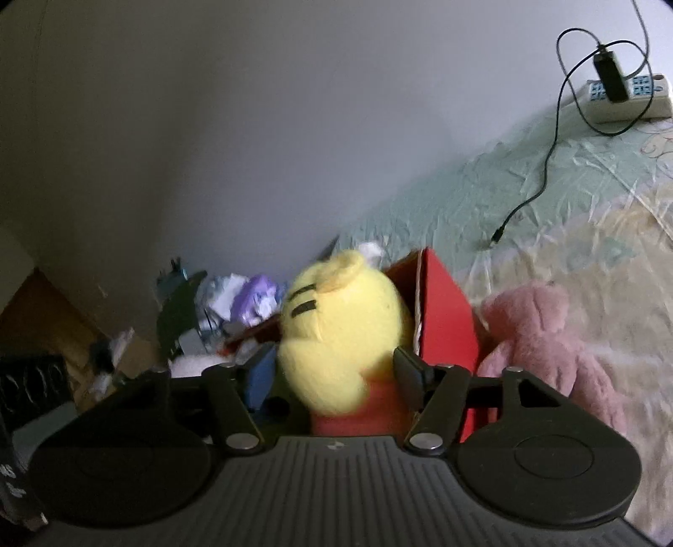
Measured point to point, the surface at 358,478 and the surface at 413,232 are 48.3 cm apart.
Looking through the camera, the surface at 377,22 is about 40.2 cm away.
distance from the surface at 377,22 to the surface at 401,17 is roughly 4.2 cm
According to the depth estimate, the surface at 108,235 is 98.5 cm from the camera.
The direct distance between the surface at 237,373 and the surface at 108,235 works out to 126.1 cm.
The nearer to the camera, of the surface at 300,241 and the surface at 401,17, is the surface at 401,17.
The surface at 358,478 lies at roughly 4.6 cm from the camera.
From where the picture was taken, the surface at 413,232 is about 50.2 cm away.
